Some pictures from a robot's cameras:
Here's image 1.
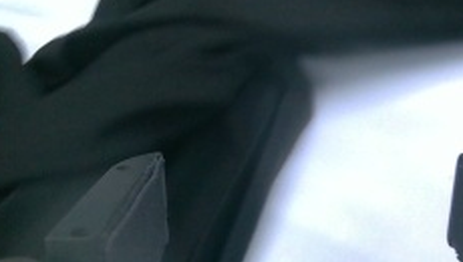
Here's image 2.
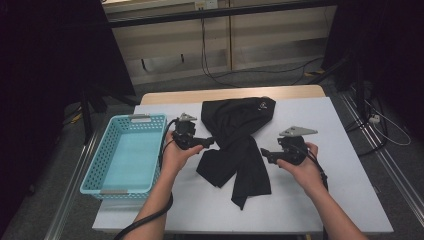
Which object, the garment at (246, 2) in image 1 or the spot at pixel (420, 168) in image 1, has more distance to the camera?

The garment at (246, 2) in image 1 is the farther one.

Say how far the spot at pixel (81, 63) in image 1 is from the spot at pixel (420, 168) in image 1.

They're about 6.0 in apart.

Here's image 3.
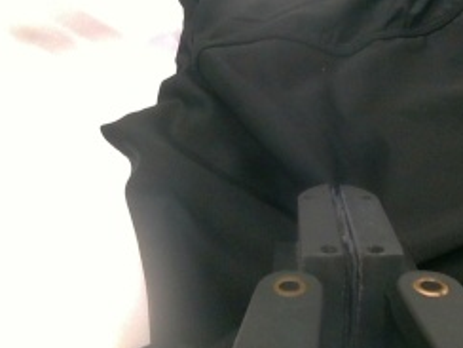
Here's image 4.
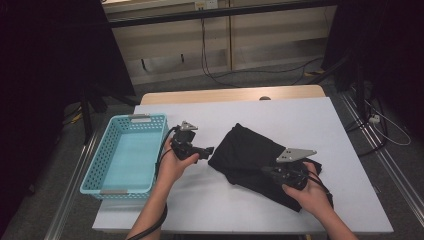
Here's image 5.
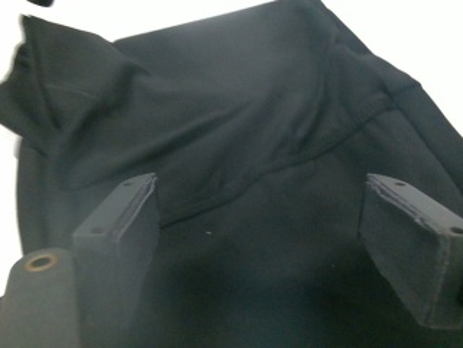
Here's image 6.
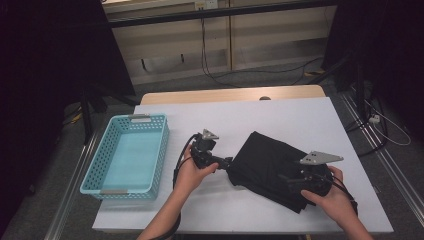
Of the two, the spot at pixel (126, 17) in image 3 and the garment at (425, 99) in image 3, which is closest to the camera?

That's the garment at (425, 99) in image 3.

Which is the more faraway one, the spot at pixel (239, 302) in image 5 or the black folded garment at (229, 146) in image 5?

That would be the black folded garment at (229, 146) in image 5.

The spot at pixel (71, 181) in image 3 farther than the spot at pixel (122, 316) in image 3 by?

Close to 1.7 in.

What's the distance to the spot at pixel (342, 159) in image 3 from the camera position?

About 6.5 in.

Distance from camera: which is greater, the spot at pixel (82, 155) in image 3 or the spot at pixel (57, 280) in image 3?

The spot at pixel (82, 155) in image 3 is farther.

